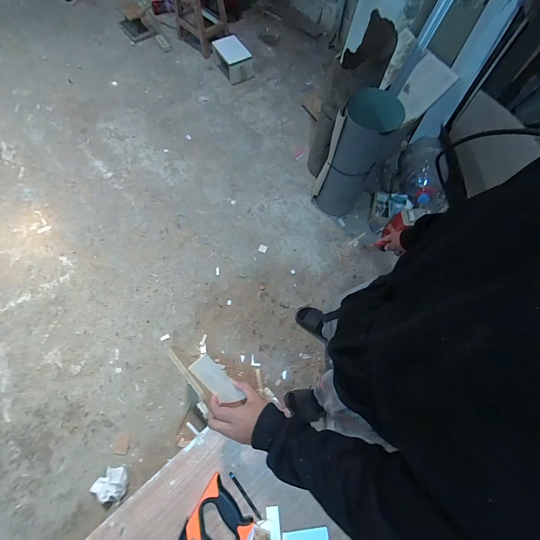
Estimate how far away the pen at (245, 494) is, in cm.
56.2
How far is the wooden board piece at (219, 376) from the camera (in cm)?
53.9
